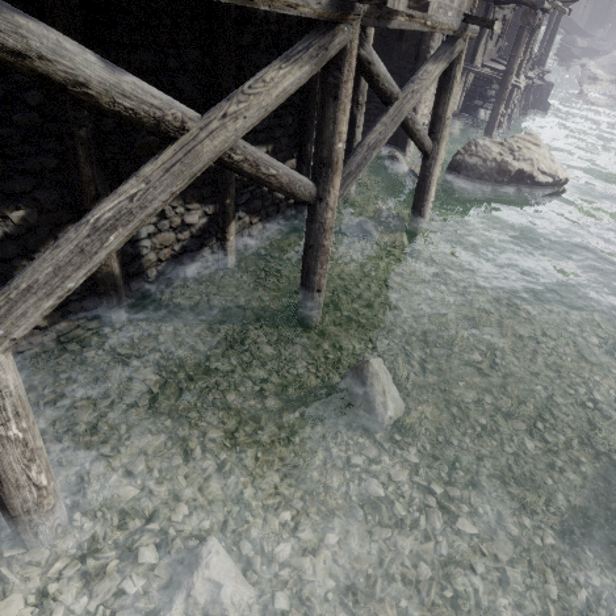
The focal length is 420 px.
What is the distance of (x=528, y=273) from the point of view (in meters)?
10.3

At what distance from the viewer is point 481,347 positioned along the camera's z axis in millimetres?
7697

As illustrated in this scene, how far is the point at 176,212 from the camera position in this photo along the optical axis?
275 inches

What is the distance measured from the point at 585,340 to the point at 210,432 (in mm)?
7556

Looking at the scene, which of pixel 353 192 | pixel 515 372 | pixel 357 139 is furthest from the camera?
pixel 353 192

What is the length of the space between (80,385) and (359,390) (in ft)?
12.1

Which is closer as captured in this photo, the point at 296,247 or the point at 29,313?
the point at 29,313

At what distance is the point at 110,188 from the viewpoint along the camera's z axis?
5.84 metres

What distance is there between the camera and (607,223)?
13841 millimetres

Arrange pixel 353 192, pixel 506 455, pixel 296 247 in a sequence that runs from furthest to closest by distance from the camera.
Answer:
pixel 353 192
pixel 296 247
pixel 506 455

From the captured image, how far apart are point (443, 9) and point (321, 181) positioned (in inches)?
146

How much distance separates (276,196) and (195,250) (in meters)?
2.34

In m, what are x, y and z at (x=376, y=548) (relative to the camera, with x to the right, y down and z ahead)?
(0.76, 2.68, 4.51)

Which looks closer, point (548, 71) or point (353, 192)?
point (353, 192)

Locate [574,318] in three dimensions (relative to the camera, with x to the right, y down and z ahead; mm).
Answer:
(5829, 243, 8935)

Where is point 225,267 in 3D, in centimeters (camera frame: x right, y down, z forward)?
(-160, -77, 832)

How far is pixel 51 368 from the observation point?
18.9 feet

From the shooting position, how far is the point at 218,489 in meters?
4.81

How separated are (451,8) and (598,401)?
7120mm

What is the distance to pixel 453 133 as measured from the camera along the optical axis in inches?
754

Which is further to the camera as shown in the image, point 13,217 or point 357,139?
point 357,139

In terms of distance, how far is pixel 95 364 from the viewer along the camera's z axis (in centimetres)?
595

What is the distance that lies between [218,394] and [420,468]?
2913 millimetres
